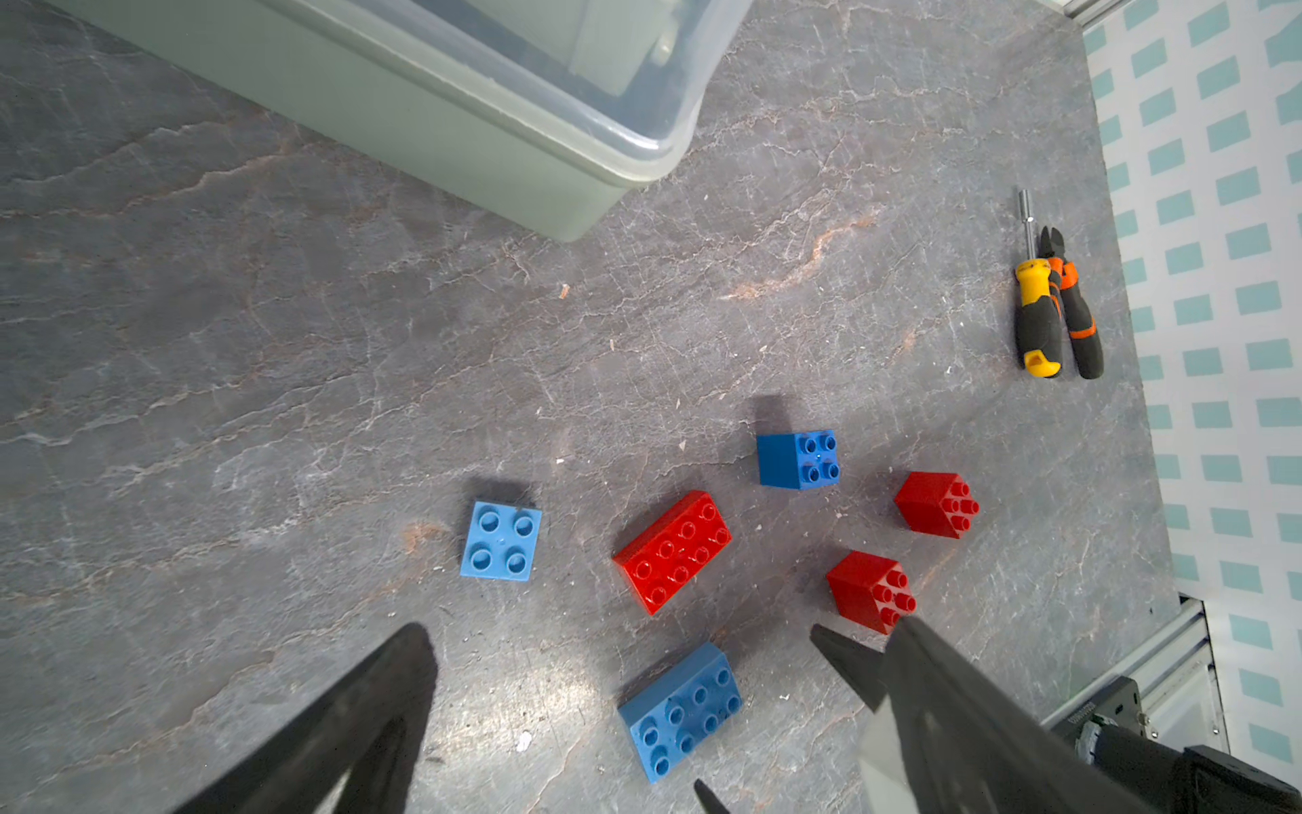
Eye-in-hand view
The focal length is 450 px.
Question: Does moving the dark-blue square brick located at (799, 459) a short way to the left in the image take it farther from the light-blue square brick located at (502, 542)?
Answer: no

Question: An arm moving in from the image's left side grabs the first object it reaches horizontally. Which is it, the light-blue square brick located at (502, 542) or the dark-blue square brick located at (799, 459)?
Answer: the light-blue square brick

Question: If you crop this photo from the bottom edge upward, is the long red brick located at (674, 551) the last of the two to be cut away, compared with the long blue brick located at (680, 709)?
Answer: yes

